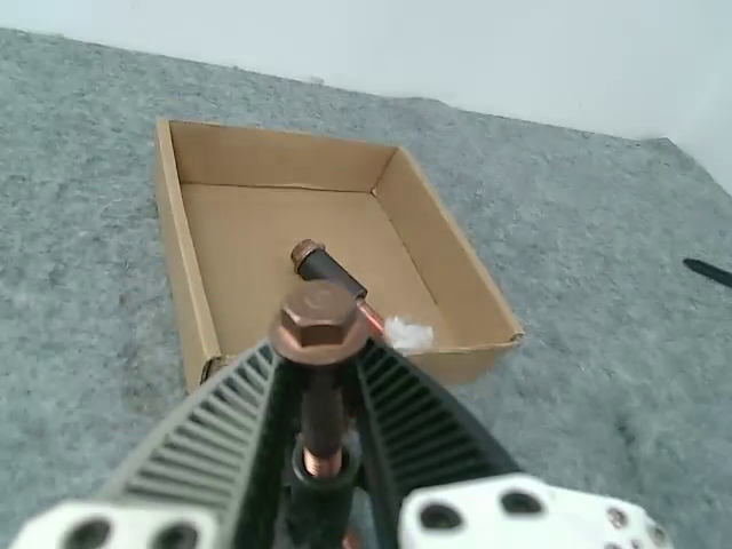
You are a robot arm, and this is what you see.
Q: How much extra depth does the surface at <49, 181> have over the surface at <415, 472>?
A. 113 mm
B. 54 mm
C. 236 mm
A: C
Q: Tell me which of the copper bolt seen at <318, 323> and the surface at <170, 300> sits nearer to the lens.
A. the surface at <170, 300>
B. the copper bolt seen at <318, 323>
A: B
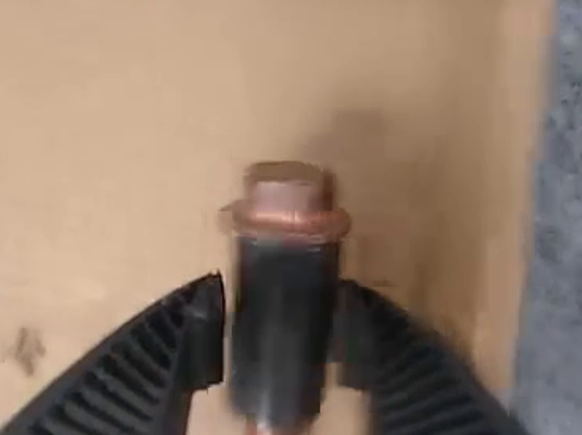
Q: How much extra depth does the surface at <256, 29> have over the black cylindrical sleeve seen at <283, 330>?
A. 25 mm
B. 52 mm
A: B
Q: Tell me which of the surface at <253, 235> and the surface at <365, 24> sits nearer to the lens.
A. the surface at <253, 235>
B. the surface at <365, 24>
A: A
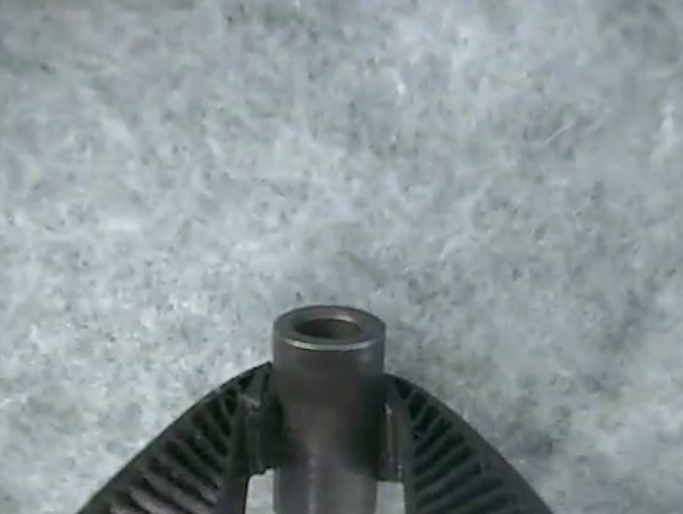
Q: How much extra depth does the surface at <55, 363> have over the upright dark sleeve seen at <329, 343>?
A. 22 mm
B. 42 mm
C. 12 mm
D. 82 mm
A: A
